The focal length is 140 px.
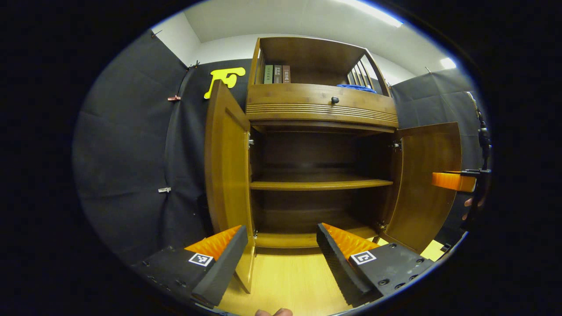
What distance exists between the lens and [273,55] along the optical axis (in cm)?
60.5

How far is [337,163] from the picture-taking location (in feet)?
2.485

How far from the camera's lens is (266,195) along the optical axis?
0.789 metres

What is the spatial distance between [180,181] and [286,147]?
76.2 centimetres

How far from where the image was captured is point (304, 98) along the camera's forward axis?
0.402 meters

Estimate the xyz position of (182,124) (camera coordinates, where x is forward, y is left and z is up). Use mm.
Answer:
(771, 678, 277)

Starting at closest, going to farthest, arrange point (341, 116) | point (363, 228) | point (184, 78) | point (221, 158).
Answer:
point (221, 158) < point (341, 116) < point (363, 228) < point (184, 78)

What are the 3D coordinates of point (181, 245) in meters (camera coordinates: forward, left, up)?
(0.685, 0.771, -0.756)

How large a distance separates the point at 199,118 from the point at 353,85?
921mm

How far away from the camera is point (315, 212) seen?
0.771m

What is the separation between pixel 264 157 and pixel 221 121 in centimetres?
59.2

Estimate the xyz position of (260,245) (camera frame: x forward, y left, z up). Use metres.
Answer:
(0.470, 0.081, -0.395)

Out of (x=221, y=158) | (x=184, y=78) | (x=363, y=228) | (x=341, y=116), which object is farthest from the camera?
(x=184, y=78)

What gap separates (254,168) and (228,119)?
33.8cm

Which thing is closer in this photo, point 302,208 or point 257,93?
point 257,93

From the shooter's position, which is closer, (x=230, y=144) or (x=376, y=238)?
(x=230, y=144)

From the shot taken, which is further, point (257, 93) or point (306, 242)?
point (306, 242)

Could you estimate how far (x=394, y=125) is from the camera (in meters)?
0.373

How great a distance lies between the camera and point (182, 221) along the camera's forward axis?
0.763 metres

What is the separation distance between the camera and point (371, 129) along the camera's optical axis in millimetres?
398

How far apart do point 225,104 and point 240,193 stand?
21.8cm

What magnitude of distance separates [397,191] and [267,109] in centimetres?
56.0

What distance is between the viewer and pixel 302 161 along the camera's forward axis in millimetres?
759
